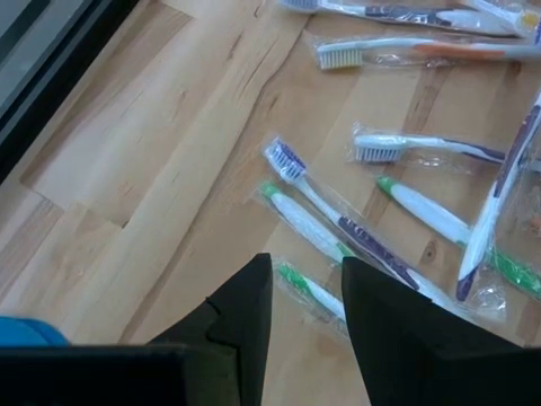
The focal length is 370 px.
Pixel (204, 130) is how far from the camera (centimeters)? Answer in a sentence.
The camera's distance to pixel (204, 130) comes out to 25.4cm.

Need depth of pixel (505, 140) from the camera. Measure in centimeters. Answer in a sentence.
Along the camera's viewing axis, pixel (505, 140) is 23.7cm out.

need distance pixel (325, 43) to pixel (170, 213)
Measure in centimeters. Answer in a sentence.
Going straight from pixel (325, 43) to pixel (170, 213) covers 16.1cm.

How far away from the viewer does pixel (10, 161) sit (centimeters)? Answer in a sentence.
The scene depth at pixel (10, 161) is 25.4cm.

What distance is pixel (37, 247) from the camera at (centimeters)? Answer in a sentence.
Pixel (37, 247) is at a depth of 24.0cm.

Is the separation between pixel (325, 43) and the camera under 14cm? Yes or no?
no

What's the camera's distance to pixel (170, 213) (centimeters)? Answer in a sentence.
Relative to the camera, pixel (170, 213) sits at a depth of 24.0cm.

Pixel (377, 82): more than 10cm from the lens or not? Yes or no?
yes

